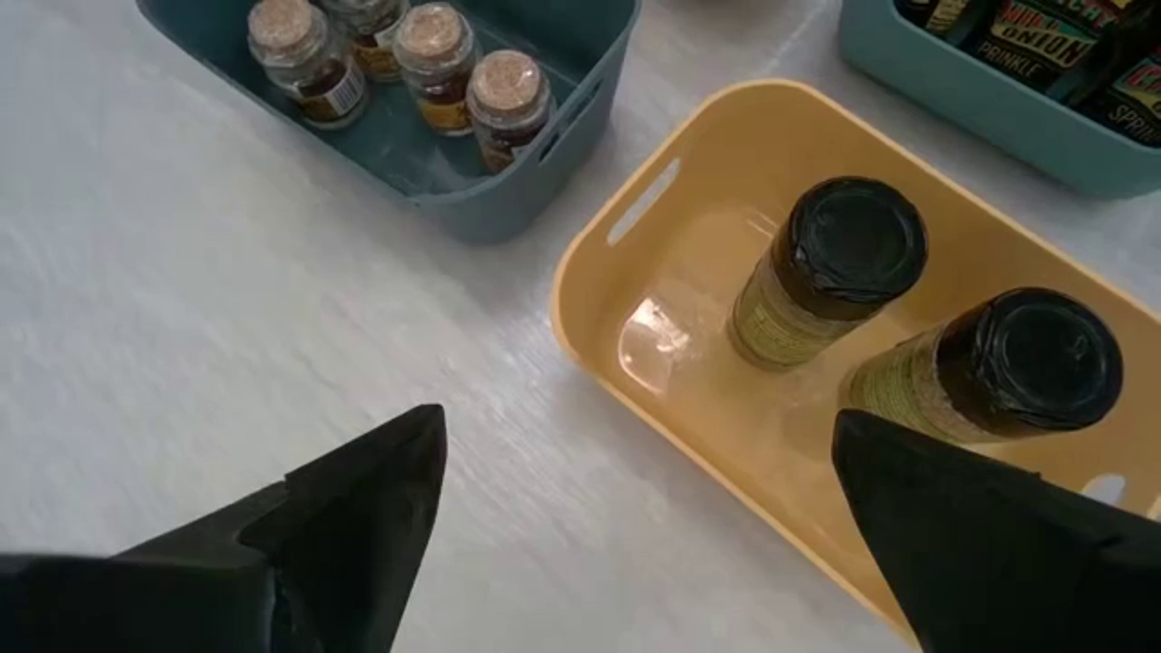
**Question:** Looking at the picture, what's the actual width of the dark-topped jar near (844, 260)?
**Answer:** 4.1 cm

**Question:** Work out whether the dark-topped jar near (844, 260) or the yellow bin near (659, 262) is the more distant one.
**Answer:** The yellow bin

